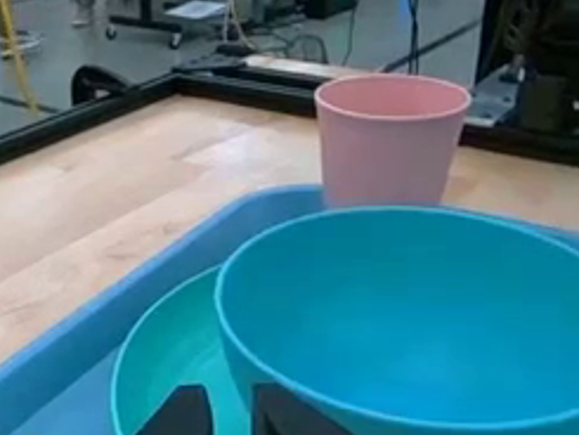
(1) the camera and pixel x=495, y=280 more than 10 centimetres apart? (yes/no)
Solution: Yes.
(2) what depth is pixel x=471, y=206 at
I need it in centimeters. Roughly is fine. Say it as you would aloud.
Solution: Sixty centimetres.
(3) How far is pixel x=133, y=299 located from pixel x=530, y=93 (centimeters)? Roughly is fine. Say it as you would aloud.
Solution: Forty-two centimetres.
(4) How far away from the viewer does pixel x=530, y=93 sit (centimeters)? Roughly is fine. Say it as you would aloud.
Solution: Sixty-nine centimetres.
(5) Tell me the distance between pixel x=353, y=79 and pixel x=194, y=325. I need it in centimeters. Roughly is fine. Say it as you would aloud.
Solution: Eighteen centimetres.
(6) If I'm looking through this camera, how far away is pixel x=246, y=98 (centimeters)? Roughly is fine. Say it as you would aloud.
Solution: Eighty-two centimetres.
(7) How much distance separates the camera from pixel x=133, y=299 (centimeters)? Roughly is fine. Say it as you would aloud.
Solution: Forty-two centimetres.
